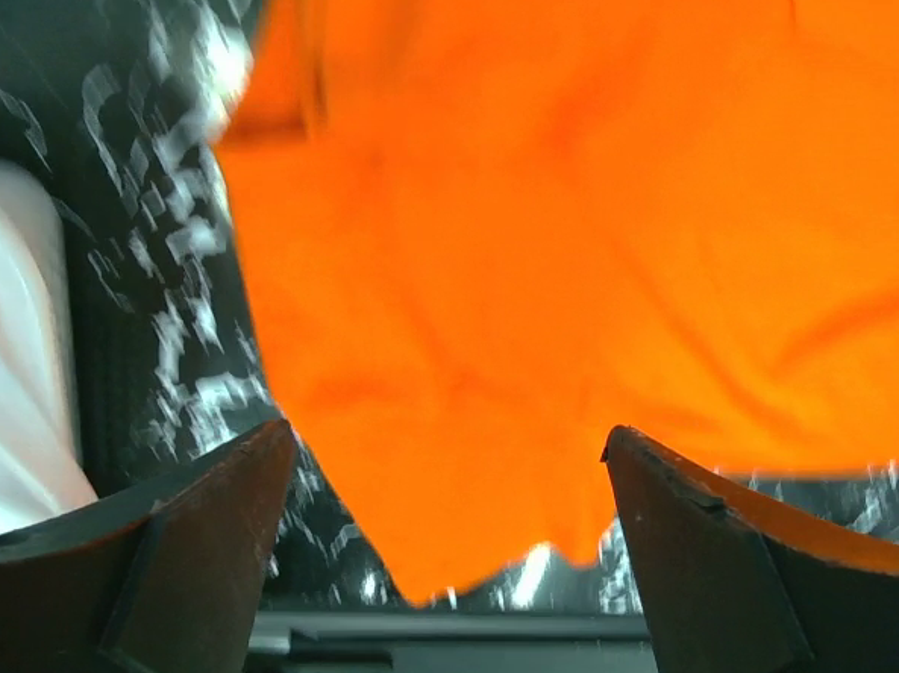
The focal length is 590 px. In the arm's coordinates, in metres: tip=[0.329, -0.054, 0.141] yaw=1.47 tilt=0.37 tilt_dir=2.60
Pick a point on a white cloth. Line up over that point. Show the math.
White cloth: at (26, 475)
Where the gripper would land: (407, 256)
Error right in the picture ~ -0.109 m
Error up in the picture ~ -0.013 m
Picture right, in the arm's axes = (cos(yaw), sin(yaw)) = (cos(1.47), sin(1.47)) = (0.101, 0.995)
Picture up, in the arm's axes = (-sin(yaw), cos(yaw)) = (-0.995, 0.101)
Move = error right * picture right + error up * picture up = -0.109 * (0.101, 0.995) + (-0.013) * (-0.995, 0.101) = (0.002, -0.110) m
New position = tip + move = (0.329, -0.054) + (0.002, -0.110) = (0.331, -0.164) m
Length of the move = sqrt(0.002**2 + (-0.110)**2) = 0.110 m
Lined up to begin with (within 0.02 m)? 0.110 >= 0.02, so no
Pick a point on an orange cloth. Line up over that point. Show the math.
Orange cloth: at (563, 214)
Where the gripper would land: (407, 256)
Error right in the picture ~ 0.069 m
Error up in the picture ~ 0.015 m
Picture right, in the arm's axes = (cos(yaw), sin(yaw)) = (cos(1.47), sin(1.47)) = (0.101, 0.995)
Picture up, in the arm's axes = (-sin(yaw), cos(yaw)) = (-0.995, 0.101)
Move = error right * picture right + error up * picture up = 0.069 * (0.101, 0.995) + 0.015 * (-0.995, 0.101) = (-0.008, 0.070) m
New position = tip + move = (0.329, -0.054) + (-0.008, 0.070) = (0.321, 0.016) m
Length of the move = sqrt((-0.008)**2 + 0.070**2) = 0.070 m
Lined up to begin with (within 0.02 m)? 0.070 >= 0.02, so no
